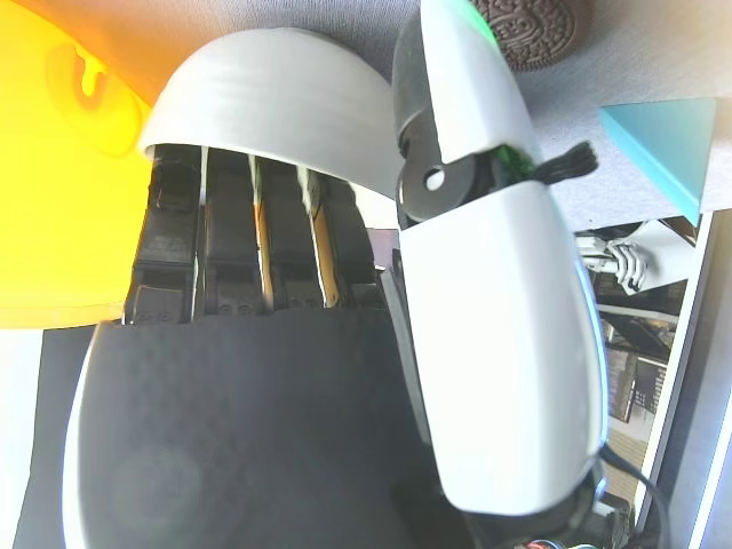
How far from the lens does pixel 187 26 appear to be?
14.7 centimetres

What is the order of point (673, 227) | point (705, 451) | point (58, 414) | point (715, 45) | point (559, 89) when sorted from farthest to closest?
point (673, 227)
point (58, 414)
point (705, 451)
point (559, 89)
point (715, 45)

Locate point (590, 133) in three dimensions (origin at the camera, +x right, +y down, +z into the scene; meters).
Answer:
(0.110, -0.080, 0.175)

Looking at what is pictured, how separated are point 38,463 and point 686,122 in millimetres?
803

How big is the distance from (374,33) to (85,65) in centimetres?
14.6

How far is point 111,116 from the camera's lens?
0.18 metres

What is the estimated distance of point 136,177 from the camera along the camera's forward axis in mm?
207

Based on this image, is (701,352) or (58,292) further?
(701,352)

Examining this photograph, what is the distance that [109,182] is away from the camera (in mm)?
190

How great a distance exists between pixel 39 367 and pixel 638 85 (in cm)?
75.5

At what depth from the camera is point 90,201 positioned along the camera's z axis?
0.598 feet

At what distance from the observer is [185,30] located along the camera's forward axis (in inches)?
5.86

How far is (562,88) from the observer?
146 mm

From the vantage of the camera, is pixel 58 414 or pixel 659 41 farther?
pixel 58 414

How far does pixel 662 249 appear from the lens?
100.7cm

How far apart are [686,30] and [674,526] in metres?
0.49

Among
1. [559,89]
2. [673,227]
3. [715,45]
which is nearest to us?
[715,45]

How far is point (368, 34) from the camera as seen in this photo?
0.448ft

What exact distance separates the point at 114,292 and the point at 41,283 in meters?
0.04

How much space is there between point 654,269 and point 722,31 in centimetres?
121.7

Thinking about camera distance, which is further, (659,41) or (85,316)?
(85,316)

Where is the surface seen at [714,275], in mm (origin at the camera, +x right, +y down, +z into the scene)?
(416, -24, 415)

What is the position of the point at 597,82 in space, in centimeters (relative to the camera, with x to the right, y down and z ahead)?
(9.0, -8.3, 13.7)
